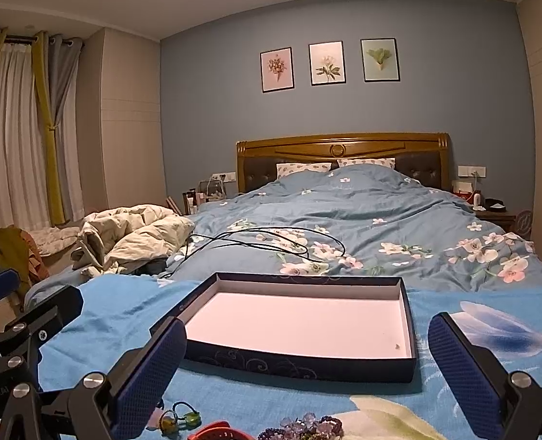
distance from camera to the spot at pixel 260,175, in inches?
101.4 inches
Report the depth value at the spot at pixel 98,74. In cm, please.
213.5 centimetres
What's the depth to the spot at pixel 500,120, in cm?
181.6 centimetres
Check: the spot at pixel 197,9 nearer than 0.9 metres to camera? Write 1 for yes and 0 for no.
0
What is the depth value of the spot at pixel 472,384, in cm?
6.3 centimetres
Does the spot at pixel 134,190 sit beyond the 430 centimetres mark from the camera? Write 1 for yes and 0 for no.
0
